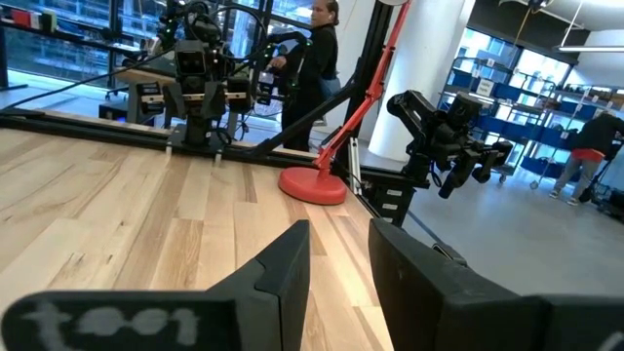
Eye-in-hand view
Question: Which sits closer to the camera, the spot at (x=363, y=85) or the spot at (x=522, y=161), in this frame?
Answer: the spot at (x=363, y=85)

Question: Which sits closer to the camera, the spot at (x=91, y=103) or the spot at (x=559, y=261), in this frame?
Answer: the spot at (x=559, y=261)

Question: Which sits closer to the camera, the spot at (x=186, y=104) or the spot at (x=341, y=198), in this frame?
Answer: the spot at (x=186, y=104)

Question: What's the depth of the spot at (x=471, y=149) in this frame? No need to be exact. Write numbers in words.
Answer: eighty-two centimetres

